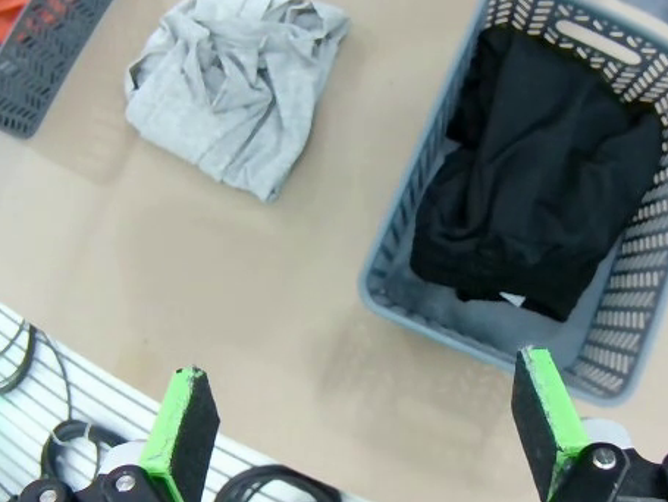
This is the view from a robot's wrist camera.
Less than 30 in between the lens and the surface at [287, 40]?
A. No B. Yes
B
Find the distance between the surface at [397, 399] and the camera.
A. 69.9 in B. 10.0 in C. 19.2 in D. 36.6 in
C
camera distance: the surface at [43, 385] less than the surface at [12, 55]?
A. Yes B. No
B
